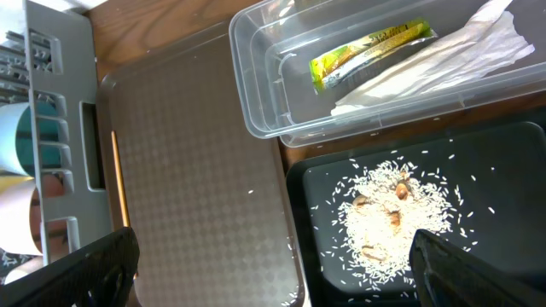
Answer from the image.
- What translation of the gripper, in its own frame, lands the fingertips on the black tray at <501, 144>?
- You'd move 232 mm right, 37 mm down and 186 mm forward.
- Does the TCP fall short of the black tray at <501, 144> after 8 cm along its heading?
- yes
